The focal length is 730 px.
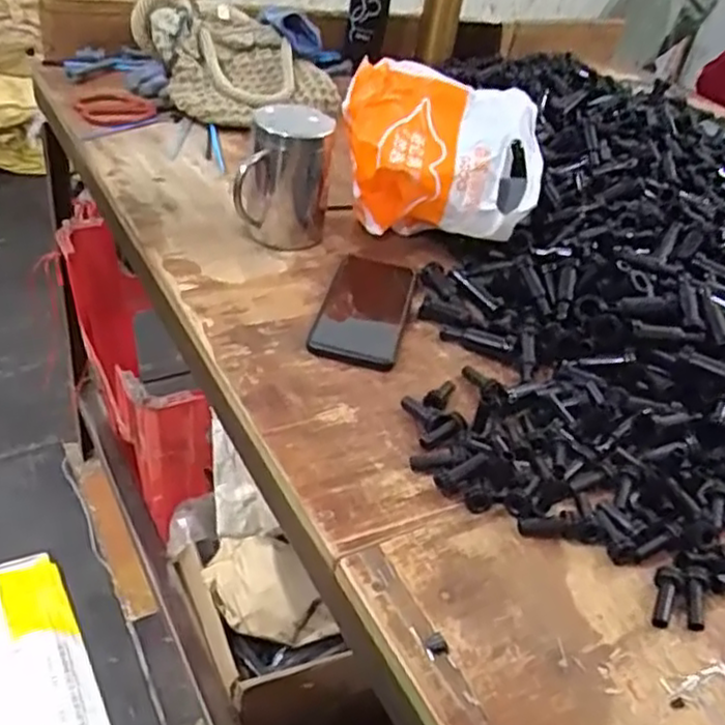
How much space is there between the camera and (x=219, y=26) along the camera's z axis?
1009 mm

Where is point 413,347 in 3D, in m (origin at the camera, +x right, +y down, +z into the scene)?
(0.044, -0.013, 0.622)

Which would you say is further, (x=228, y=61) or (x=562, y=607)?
(x=228, y=61)

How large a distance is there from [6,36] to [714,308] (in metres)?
1.95

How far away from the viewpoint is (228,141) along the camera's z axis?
0.88m

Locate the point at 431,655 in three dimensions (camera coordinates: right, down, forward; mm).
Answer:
(38, 161, 403)

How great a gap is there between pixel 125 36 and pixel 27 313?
2.906ft

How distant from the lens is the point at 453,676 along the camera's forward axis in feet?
1.29

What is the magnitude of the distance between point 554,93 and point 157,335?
83.3 cm

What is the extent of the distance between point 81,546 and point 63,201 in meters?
0.61

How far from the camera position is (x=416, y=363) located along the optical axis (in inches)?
23.94

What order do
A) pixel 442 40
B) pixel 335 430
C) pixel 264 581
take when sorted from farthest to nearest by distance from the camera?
pixel 442 40, pixel 264 581, pixel 335 430

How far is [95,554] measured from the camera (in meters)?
1.26

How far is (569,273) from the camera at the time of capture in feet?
2.22

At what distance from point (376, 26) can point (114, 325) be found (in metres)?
0.63

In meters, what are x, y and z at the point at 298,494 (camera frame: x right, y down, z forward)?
(-0.041, 0.086, 0.474)

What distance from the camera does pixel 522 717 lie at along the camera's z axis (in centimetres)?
38.3

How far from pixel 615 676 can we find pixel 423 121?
51.1 centimetres

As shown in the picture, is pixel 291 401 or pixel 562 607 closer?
pixel 562 607

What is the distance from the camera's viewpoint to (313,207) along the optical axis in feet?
2.42

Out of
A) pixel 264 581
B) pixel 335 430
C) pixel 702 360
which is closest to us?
pixel 335 430

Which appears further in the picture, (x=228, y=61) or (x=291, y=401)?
(x=228, y=61)

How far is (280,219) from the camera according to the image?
0.73 metres
